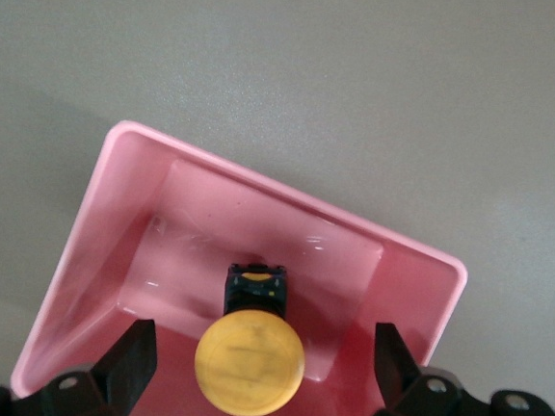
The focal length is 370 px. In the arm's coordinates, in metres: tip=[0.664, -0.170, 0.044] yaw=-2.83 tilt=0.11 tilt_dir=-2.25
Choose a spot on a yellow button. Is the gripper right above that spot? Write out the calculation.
Yellow button: pixel (251, 358)
Going straight down, the gripper lands at: (268, 331)
Gap right in the image ~ -0.007 m
Gap up in the image ~ 0.008 m (measured in the arm's xy plane; from this camera angle, the point appears below the landing spot)
Image right, in the arm's axes = (cos(yaw), sin(yaw)) = (cos(-2.83), sin(-2.83)) = (-0.952, -0.307)
Image up, in the arm's axes = (-sin(yaw), cos(yaw)) = (0.307, -0.952)
Move = gap right * image right + gap up * image up = -0.007 * (-0.952, -0.307) + 0.008 * (0.307, -0.952) = (0.009, -0.005) m
New position = tip + move = (0.664, -0.170) + (0.009, -0.005) = (0.673, -0.175) m
Length of the move = sqrt(0.009**2 + (-0.005)**2) = 0.010 m
Lined up (within 0.02 m)? 0.010 < 0.02, so yes
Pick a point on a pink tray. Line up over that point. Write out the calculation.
Pink tray: pixel (98, 205)
Going straight down, the gripper lands at: (268, 331)
Gap right in the image ~ -0.061 m
Gap up in the image ~ 0.059 m
Image right, in the arm's axes = (cos(yaw), sin(yaw)) = (cos(-2.83), sin(-2.83)) = (-0.952, -0.307)
Image up, in the arm's axes = (-sin(yaw), cos(yaw)) = (0.307, -0.952)
Move = gap right * image right + gap up * image up = -0.061 * (-0.952, -0.307) + 0.059 * (0.307, -0.952) = (0.076, -0.037) m
New position = tip + move = (0.664, -0.170) + (0.076, -0.037) = (0.740, -0.207) m
Length of the move = sqrt(0.076**2 + (-0.037)**2) = 0.085 m
Lined up before moving (within 0.02 m)? 0.085 >= 0.02, so no
